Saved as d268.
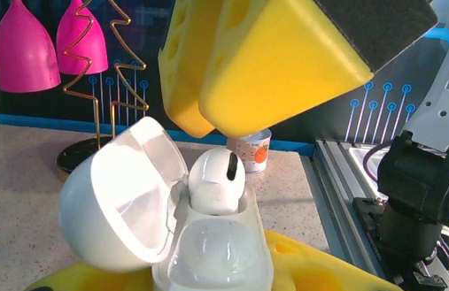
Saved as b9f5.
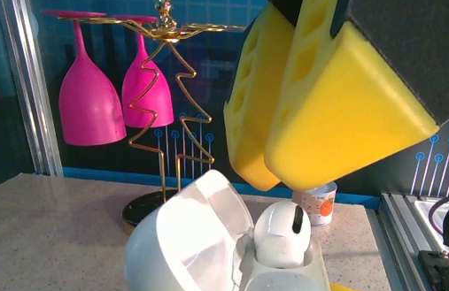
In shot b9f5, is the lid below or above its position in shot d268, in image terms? Below.
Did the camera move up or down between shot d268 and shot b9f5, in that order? Up.
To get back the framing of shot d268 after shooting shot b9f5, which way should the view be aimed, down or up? Down.
